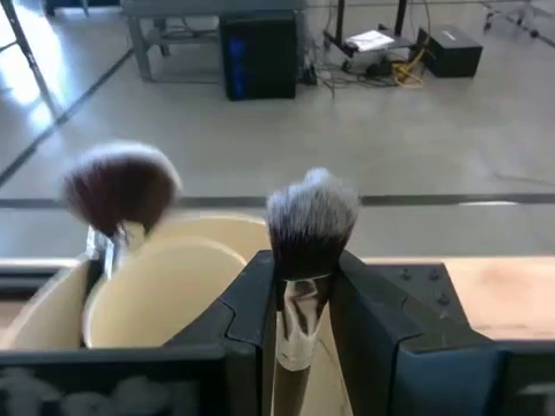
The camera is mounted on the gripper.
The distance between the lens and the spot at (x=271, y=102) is two hundred forty-one centimetres.
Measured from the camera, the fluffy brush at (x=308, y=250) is nine centimetres away.
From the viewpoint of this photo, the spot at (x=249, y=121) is two hundred twenty-three centimetres away.
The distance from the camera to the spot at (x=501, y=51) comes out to three hundred centimetres.
